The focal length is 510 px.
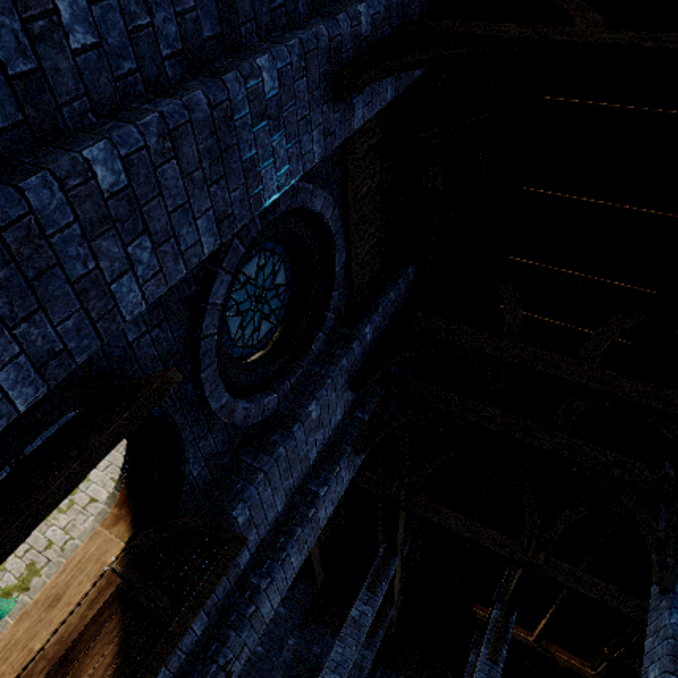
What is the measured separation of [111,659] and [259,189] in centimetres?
384

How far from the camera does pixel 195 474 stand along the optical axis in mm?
4990

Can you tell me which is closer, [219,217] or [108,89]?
[108,89]

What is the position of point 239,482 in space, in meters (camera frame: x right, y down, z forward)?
(-1.07, 1.52, 5.45)

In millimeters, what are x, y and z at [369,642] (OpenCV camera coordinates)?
(895, 9221, 15853)

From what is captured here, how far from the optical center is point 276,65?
3.49 m

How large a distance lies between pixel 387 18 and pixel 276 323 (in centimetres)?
332

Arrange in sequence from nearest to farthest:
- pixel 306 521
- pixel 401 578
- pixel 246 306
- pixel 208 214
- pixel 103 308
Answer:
1. pixel 103 308
2. pixel 208 214
3. pixel 246 306
4. pixel 306 521
5. pixel 401 578

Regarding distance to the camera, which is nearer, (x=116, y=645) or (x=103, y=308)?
(x=103, y=308)

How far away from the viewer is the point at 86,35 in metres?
2.53

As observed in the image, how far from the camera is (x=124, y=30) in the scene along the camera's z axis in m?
2.70

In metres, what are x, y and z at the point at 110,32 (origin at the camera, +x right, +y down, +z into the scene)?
(-1.24, -1.66, 2.63)

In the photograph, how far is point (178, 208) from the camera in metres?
3.10

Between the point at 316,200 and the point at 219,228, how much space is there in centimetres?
184

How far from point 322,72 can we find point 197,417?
3.19 metres

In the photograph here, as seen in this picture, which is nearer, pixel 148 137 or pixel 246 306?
pixel 148 137

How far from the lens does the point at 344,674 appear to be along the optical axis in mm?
11912

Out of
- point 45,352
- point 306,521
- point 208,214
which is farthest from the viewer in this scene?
point 306,521

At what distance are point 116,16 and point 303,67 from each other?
1.51 metres

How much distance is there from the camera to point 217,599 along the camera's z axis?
543 cm

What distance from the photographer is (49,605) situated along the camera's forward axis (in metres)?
4.14

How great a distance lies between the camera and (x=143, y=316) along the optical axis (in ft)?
12.0

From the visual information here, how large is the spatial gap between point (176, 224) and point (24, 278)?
3.30 feet
